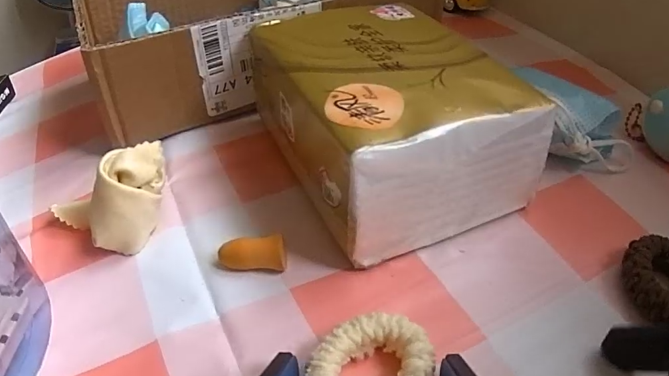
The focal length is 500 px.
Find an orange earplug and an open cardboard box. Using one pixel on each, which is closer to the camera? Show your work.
Orange earplug: pixel (252, 255), depth ≈ 19.5 cm
Open cardboard box: pixel (163, 66), depth ≈ 23.3 cm
Comparison: 19.5 < 23.3
Closer to the camera: orange earplug
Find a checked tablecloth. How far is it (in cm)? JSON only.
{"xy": [509, 280], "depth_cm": 20.0}
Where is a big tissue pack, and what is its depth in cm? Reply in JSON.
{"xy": [402, 120], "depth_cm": 17.3}
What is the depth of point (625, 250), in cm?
21.1
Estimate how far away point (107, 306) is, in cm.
18.7
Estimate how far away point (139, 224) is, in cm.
19.8
